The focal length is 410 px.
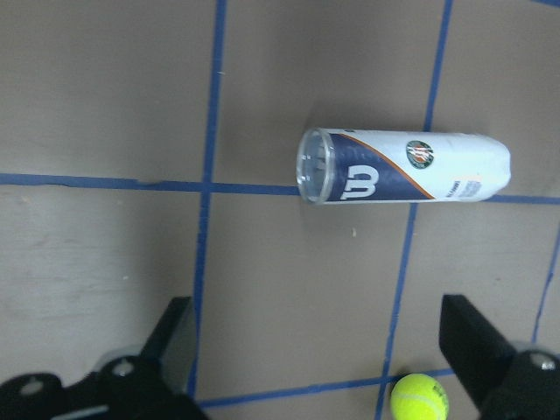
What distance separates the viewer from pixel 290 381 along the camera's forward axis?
1.590 ft

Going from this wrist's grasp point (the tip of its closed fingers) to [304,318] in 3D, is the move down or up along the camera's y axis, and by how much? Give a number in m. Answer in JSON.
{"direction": "down", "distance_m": 0.088}

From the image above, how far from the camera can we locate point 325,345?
48.8 cm

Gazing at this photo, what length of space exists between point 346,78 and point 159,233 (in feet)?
0.812

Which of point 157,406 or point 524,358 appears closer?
point 157,406

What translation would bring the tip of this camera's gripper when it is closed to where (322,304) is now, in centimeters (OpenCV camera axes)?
(2.9, 7.2, 31.6)

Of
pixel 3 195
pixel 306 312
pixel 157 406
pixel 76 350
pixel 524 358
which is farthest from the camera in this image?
pixel 306 312

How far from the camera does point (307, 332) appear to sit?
47.7cm

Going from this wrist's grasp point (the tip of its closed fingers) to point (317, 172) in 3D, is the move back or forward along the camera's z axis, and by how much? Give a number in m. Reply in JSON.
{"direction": "forward", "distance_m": 0.227}

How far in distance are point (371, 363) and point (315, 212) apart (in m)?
0.216

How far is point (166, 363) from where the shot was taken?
0.113 m

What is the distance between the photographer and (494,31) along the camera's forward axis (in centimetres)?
46.4

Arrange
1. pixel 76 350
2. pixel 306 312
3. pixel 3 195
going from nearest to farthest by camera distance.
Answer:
pixel 3 195 < pixel 76 350 < pixel 306 312

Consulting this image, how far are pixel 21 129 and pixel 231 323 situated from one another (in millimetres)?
273

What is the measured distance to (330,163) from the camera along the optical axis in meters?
0.357

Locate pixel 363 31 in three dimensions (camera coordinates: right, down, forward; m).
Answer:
(0.078, -0.181, 0.420)

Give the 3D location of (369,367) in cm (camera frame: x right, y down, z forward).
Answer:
(10.4, 20.1, 51.6)

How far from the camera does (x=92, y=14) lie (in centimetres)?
34.9

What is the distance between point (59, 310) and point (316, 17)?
0.378 meters

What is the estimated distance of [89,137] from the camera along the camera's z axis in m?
0.368

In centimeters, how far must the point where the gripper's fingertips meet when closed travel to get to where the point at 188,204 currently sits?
27.3

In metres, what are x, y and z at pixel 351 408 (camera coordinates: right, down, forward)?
(0.082, 0.254, 0.521)

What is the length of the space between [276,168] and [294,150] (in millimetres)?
27

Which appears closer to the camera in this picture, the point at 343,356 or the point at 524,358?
the point at 524,358

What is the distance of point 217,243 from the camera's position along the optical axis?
42.3cm

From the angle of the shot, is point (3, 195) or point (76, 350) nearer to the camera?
point (3, 195)
